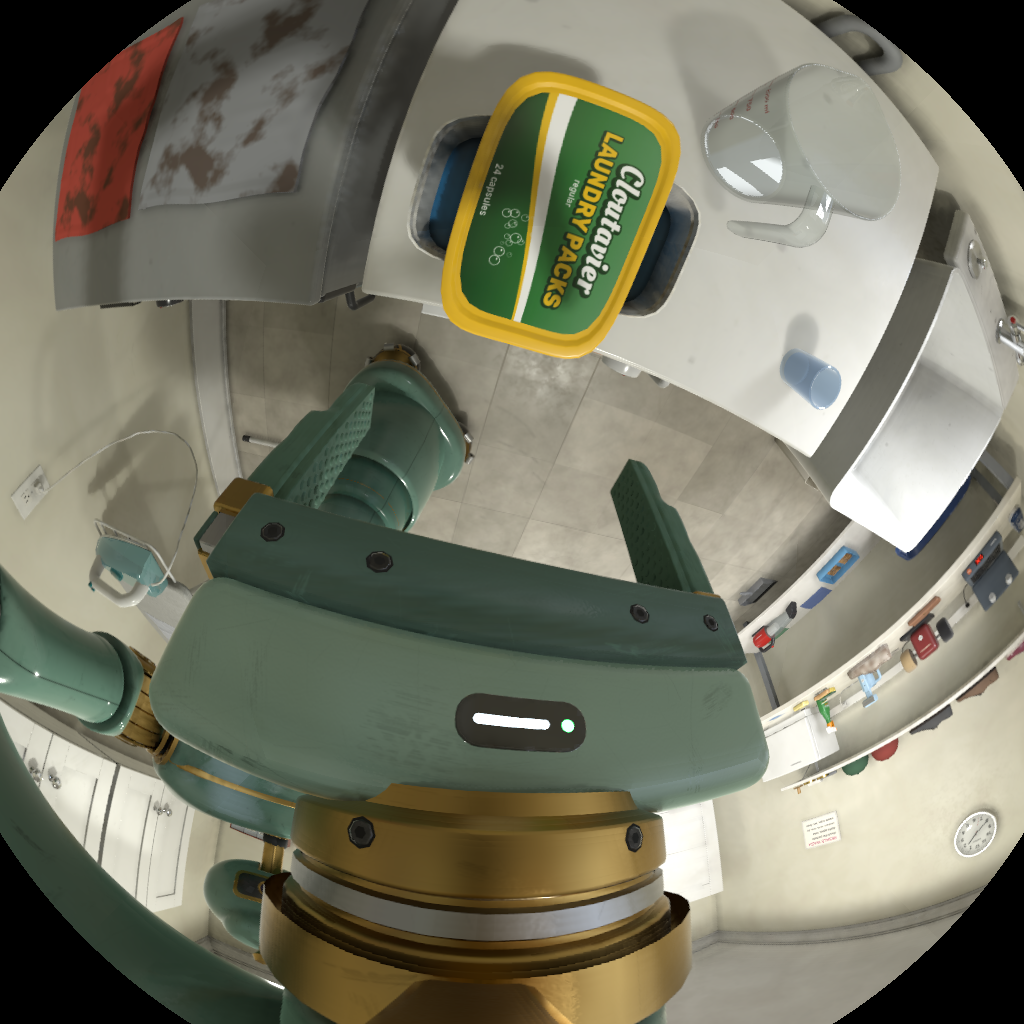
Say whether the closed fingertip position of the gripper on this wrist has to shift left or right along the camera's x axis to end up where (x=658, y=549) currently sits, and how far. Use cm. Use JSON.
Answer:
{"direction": "right", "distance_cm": 5.4}

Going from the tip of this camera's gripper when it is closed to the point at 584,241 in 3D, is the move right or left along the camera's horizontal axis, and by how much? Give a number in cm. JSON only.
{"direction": "right", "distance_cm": 4.6}

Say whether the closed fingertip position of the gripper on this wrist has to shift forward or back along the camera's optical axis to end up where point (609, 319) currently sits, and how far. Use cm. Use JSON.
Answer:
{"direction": "forward", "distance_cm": 4.6}

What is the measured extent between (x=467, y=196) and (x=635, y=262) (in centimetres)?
10.3

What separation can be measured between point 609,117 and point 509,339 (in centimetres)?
15.8

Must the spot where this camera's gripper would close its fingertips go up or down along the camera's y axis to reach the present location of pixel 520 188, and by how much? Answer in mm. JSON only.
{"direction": "up", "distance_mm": 148}

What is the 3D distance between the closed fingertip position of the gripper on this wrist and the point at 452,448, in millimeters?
963

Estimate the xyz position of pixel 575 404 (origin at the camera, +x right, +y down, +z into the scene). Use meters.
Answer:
(0.227, -0.385, 1.253)

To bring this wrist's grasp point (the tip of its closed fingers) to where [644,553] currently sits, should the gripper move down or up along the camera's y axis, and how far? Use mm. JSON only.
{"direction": "down", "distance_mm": 45}

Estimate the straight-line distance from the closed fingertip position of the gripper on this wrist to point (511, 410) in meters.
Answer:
1.171

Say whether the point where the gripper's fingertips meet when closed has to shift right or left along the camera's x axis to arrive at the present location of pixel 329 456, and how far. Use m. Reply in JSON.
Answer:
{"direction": "left", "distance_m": 0.052}

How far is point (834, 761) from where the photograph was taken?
1.202 metres

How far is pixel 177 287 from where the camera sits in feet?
0.775

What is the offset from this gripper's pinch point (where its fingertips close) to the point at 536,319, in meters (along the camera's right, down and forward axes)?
(0.019, -0.086, 0.049)

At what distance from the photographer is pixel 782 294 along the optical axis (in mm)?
261

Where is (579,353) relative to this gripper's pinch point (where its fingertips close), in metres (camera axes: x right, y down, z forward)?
(0.047, -0.069, 0.061)

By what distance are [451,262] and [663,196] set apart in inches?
5.17

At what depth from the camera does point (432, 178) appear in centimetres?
15.6

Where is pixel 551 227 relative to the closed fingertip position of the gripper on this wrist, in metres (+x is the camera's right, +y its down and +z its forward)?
(0.027, -0.130, 0.011)

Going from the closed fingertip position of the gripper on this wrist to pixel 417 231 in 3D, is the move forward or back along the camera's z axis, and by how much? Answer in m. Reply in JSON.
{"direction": "forward", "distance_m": 0.023}
